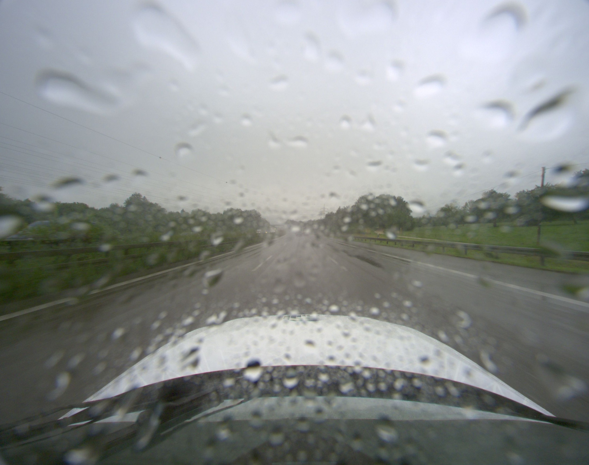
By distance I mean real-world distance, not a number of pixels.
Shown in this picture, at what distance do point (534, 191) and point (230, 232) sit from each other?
66.6 meters

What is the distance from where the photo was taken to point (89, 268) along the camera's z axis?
678 cm

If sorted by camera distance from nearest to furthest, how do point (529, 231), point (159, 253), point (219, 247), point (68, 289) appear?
1. point (68, 289)
2. point (159, 253)
3. point (219, 247)
4. point (529, 231)

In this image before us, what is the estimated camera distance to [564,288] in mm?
5630

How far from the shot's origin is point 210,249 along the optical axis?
1624 centimetres

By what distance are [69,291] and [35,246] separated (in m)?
2.88

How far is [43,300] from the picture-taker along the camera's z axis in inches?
210

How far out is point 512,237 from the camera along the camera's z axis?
2615 centimetres

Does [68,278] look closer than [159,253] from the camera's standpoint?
Yes

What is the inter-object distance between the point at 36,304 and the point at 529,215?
7575 cm

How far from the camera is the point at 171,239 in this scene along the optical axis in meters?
13.2

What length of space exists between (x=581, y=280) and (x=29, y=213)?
305ft

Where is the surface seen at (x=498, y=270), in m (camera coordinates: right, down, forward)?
(7.20, 1.40, 7.93)

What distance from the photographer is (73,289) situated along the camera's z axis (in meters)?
6.05

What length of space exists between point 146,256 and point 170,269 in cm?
110

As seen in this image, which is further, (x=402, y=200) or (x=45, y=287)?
(x=402, y=200)

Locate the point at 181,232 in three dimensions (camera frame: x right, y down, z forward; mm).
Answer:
(-8640, 80, 16280)

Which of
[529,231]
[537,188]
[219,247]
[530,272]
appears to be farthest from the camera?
[537,188]

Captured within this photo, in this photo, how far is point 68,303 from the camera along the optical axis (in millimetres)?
6110

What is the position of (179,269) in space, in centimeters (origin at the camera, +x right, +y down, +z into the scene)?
(-633, 202, 1175)

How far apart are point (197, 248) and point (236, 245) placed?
29.2 feet

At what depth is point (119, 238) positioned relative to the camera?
1076cm

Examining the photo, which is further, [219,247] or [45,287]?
[219,247]
